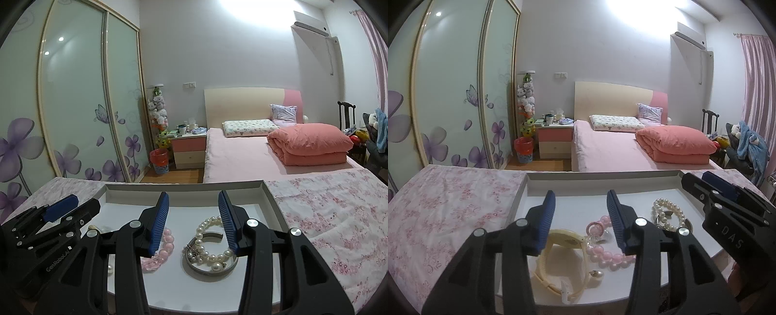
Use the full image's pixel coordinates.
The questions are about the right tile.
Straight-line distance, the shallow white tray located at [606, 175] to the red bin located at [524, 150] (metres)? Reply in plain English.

1.69 m

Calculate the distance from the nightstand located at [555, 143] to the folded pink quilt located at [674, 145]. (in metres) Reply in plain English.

Roughly 1.38 m.

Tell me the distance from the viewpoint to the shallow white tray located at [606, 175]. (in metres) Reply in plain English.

Roughly 0.27 m from the viewpoint.

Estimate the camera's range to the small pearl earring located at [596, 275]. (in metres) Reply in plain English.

Its depth is about 0.12 m.

